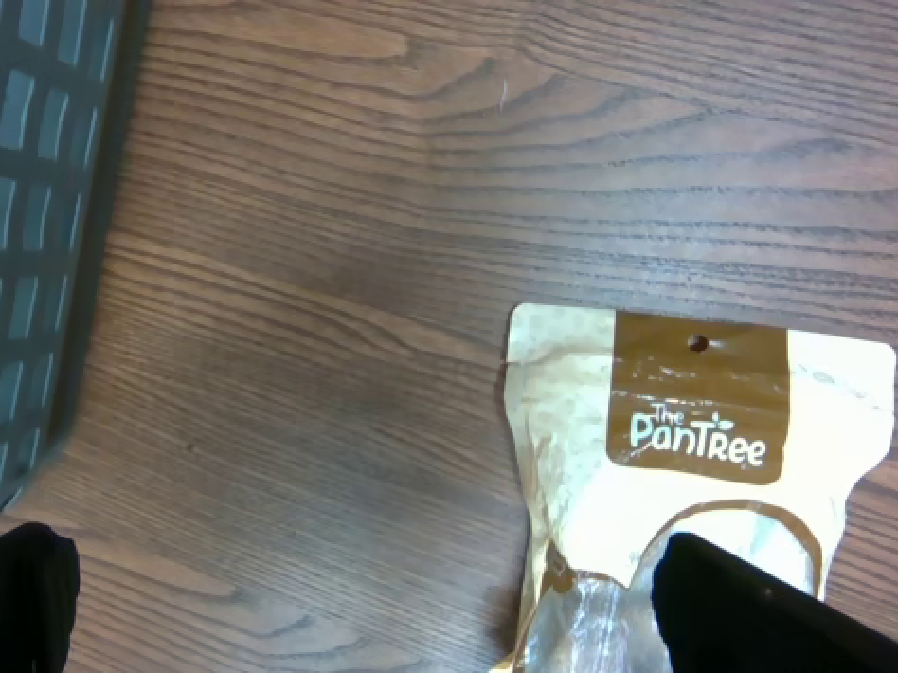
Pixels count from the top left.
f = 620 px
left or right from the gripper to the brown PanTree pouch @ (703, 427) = right
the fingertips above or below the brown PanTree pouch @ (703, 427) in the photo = below
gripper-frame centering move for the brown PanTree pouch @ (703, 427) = right by 139mm and down by 67mm
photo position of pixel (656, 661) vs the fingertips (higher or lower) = lower
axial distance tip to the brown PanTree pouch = 136mm
